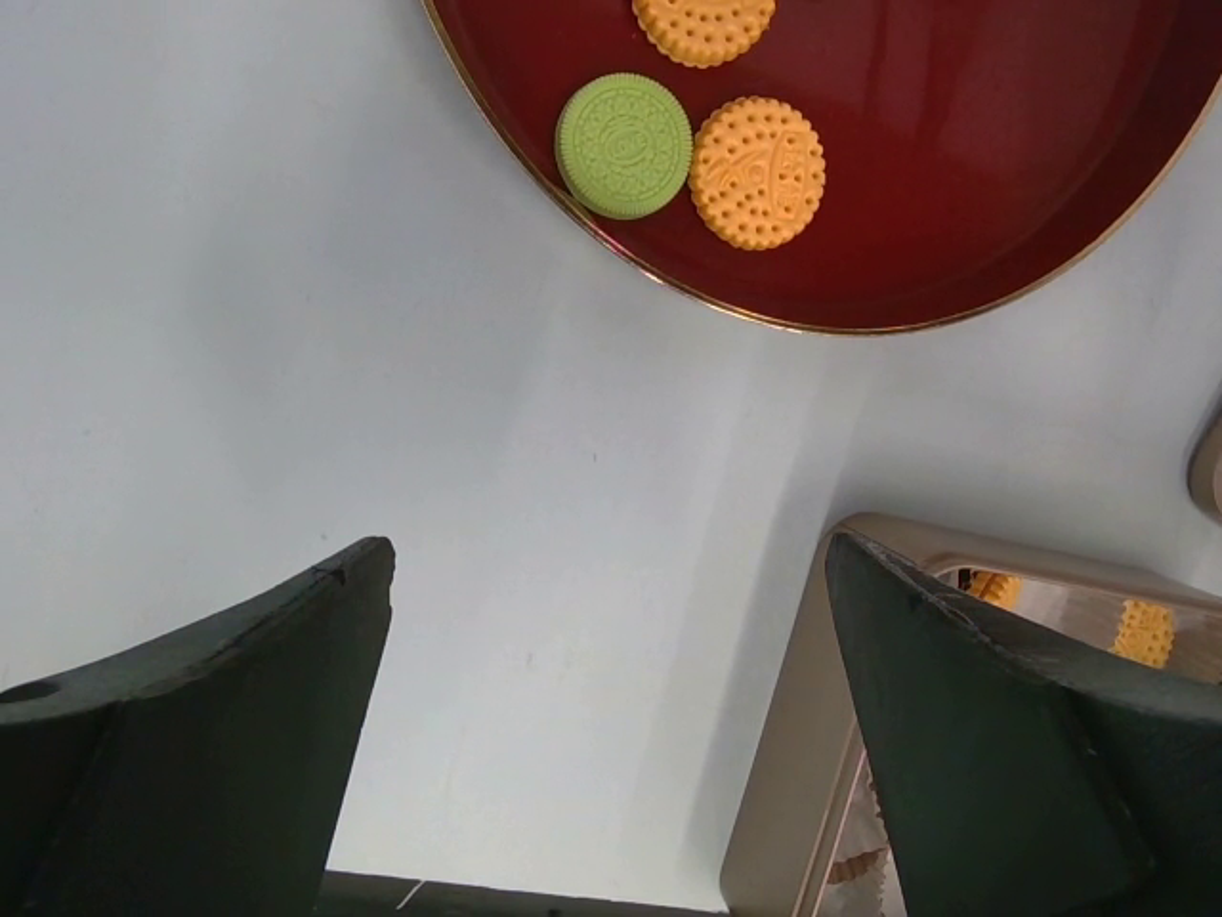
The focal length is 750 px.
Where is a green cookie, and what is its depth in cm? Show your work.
Pixel: (621, 132)
Edge pixels: (624, 73), (624, 218)
Size in pixels = 218 - 73 = 145 px
Physical size ≈ 4.5 cm
Depth = focal length * physical size / size in pixels = 750 * 4.5 / 145 = 23.3 cm
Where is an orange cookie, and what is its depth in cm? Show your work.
Pixel: (757, 180)
Edge pixels: (757, 98), (757, 249)
Size in pixels = 249 - 98 = 151 px
Physical size ≈ 4.8 cm
Depth = focal length * physical size / size in pixels = 750 * 4.8 / 151 = 23.8 cm
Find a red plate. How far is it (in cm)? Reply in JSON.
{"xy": [995, 132], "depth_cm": 27.2}
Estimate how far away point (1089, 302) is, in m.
0.298
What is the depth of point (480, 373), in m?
0.253
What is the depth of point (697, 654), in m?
0.289
